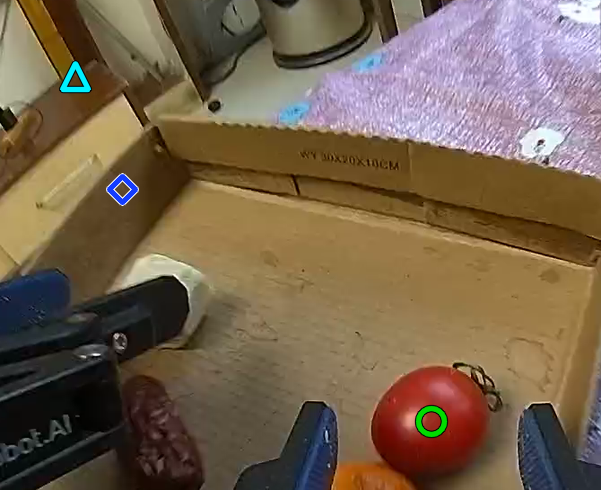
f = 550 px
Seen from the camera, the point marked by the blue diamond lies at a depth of 0.244 m.
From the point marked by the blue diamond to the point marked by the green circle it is 0.173 m.
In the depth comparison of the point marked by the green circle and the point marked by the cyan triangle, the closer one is the point marked by the green circle.
